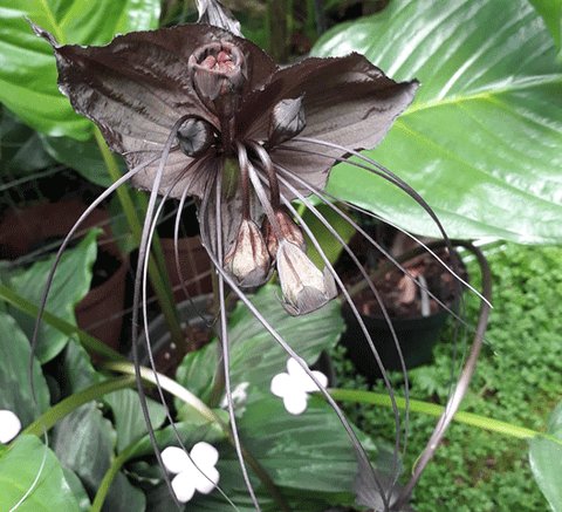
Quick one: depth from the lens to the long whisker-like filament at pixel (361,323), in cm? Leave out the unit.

35.7

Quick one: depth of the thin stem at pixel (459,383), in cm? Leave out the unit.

55.5

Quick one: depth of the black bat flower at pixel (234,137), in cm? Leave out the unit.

39.4

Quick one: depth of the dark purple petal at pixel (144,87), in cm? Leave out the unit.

38.8

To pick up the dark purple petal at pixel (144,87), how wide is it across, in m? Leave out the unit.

0.080

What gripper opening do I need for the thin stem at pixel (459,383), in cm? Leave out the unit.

0.7

